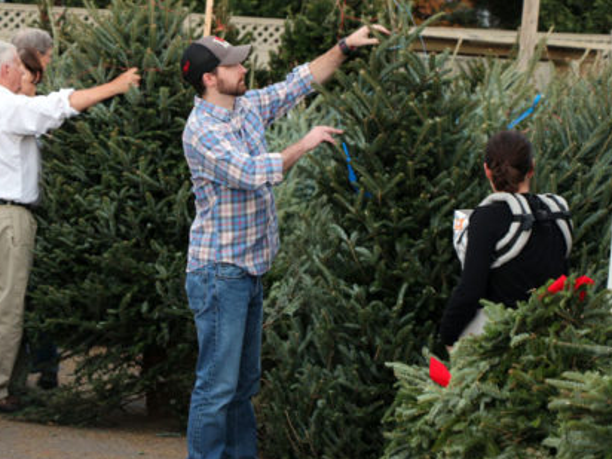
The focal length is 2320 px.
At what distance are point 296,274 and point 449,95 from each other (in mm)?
1941

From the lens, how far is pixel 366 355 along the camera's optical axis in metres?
8.33

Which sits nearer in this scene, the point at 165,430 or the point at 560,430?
the point at 560,430

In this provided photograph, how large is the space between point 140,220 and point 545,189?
367 cm

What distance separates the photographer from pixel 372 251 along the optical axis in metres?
8.42

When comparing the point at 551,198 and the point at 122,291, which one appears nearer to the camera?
the point at 551,198

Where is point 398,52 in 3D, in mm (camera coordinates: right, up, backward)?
(345, 657, -8615)

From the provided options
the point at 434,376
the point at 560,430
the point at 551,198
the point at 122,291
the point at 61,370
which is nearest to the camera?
the point at 560,430

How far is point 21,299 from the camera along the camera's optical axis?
42.2 feet

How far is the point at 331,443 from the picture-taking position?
854 centimetres

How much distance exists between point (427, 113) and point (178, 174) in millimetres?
3669

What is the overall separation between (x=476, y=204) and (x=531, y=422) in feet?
10.3

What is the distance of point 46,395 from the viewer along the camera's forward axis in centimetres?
1317

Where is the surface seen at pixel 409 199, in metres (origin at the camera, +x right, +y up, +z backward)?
(0.38, 0.11, -8.48)

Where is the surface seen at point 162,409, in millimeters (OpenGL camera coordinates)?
(-821, -1029, -13251)

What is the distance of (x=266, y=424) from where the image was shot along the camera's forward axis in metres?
11.4

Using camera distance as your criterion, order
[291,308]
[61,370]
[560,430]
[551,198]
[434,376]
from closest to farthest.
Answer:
[560,430]
[434,376]
[551,198]
[291,308]
[61,370]

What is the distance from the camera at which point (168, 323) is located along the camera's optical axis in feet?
39.2

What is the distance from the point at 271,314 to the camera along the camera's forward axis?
11180mm

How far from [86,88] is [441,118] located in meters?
4.24

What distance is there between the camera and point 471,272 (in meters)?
7.54

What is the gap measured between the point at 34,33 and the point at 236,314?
4.59m
